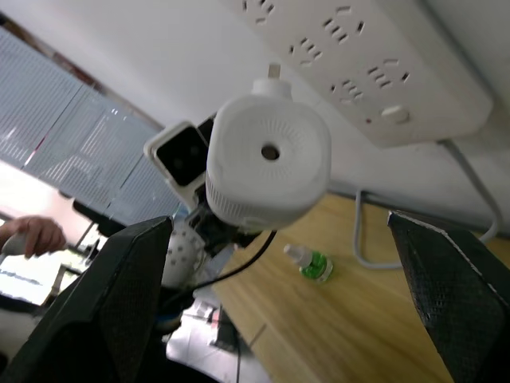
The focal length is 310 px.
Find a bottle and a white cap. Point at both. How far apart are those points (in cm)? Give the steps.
Bottle: pixel (315, 266), depth ≈ 46.1 cm
White cap: pixel (301, 254), depth ≈ 45.1 cm
Offset across the image ≈ 3.0 cm
Depth offset = 46.1 − 45.1 = 1.0 cm
Total distance = √(offset across the image² + depth offset²) = √(3.0² + 1.0²) = 3.2 cm
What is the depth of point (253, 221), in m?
0.141
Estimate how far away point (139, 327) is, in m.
0.075
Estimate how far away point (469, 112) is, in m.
0.187
